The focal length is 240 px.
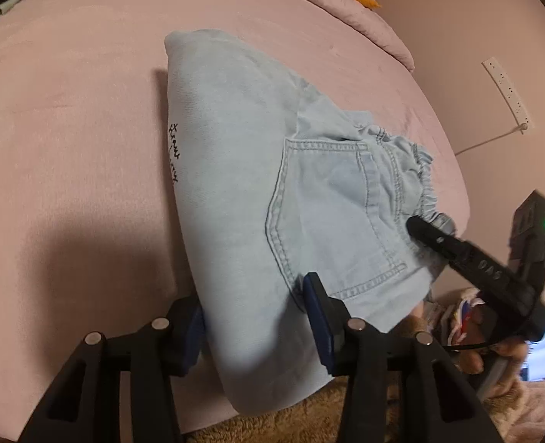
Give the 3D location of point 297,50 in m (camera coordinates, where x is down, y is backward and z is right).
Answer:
(-0.223, -0.250, 0.035)

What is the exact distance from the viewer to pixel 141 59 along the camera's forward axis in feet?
0.427

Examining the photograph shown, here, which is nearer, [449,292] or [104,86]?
[104,86]

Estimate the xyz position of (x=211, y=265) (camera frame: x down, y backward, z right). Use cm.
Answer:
(1.8, -9.5, -2.5)

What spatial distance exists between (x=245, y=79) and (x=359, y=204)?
115 millimetres

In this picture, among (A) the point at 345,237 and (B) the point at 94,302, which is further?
(A) the point at 345,237

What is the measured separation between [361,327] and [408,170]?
17.8 centimetres

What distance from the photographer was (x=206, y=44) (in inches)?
4.12

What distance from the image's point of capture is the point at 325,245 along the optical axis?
140 mm

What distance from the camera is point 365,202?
6.61 inches

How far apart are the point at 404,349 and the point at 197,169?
0.109 m

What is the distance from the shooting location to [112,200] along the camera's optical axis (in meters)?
0.101

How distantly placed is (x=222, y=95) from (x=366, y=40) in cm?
72.5

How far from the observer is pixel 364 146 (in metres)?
0.172

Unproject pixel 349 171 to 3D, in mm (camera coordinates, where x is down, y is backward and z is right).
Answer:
(-36, -161, 55)

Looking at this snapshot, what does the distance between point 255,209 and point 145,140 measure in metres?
0.080

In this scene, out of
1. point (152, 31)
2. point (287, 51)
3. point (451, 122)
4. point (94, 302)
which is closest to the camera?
point (94, 302)

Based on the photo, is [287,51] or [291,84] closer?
[291,84]

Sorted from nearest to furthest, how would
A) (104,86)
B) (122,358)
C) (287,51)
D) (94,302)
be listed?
(122,358) < (94,302) < (104,86) < (287,51)

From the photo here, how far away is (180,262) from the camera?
0.113 metres

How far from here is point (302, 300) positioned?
0.366ft

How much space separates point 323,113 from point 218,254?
5.00 inches

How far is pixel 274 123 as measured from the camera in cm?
12.3
